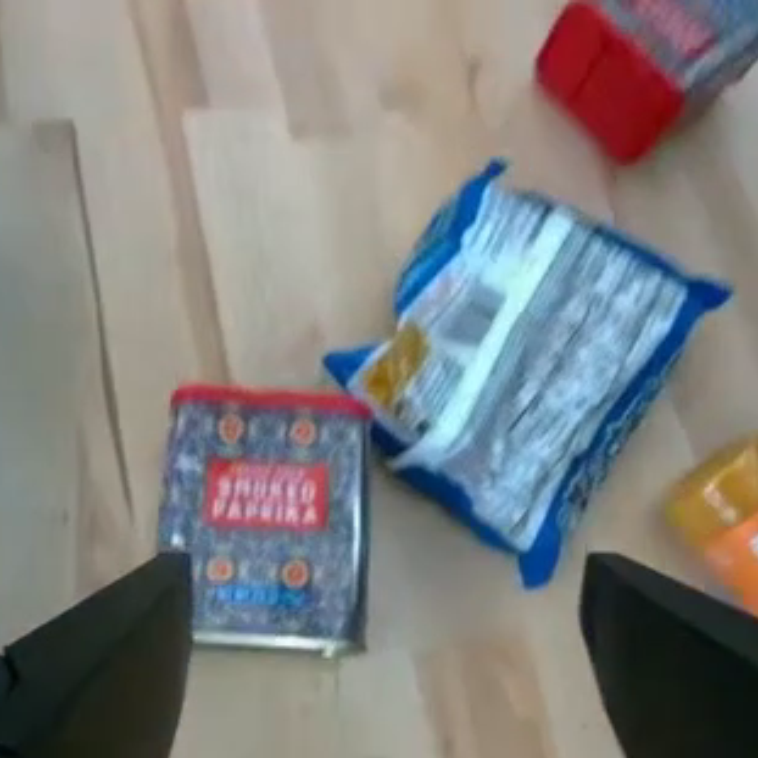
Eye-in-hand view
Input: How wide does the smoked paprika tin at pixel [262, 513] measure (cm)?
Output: Around 6.3 centimeters.
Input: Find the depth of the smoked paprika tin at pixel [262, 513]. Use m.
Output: Around 0.241 meters.
